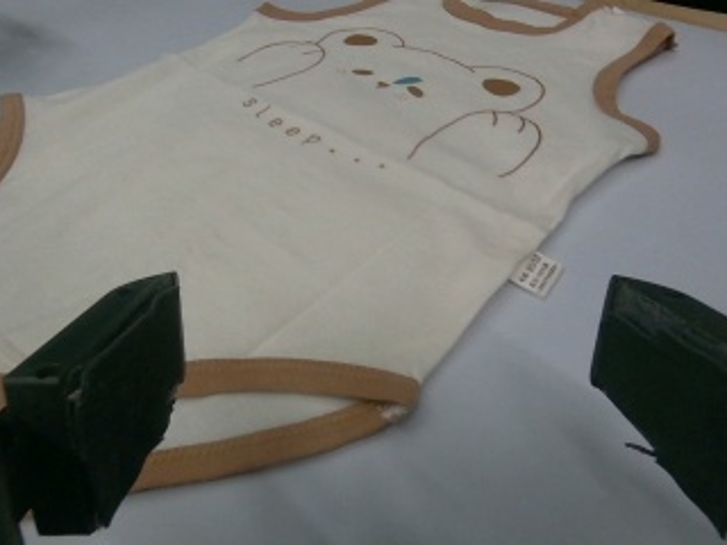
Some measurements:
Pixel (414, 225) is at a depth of 20.0 cm.
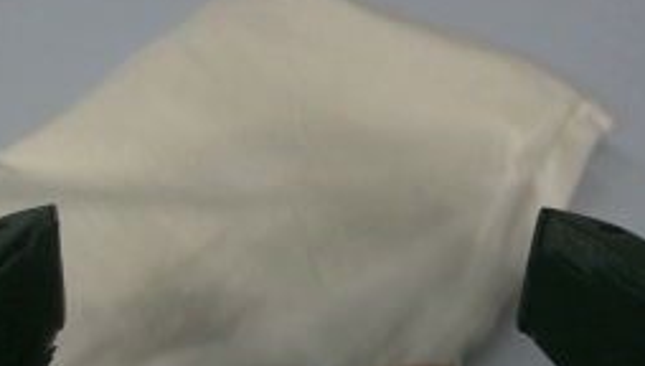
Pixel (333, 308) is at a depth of 16.6 cm.
